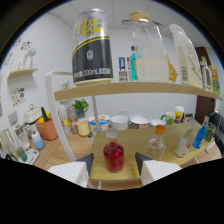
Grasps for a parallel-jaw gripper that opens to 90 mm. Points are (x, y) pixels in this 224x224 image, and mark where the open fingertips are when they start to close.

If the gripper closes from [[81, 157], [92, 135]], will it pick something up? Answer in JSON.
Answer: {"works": false, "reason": "misses"}

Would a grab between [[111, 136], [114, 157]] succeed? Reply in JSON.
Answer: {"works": true}

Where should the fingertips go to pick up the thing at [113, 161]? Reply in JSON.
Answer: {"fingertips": [[101, 151], [122, 140]]}

